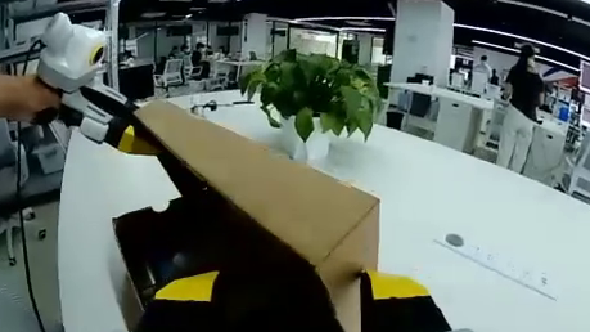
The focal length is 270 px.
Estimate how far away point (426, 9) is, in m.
4.324
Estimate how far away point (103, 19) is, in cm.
259.1
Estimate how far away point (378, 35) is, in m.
5.513
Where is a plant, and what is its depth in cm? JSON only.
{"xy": [302, 86], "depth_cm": 61.3}
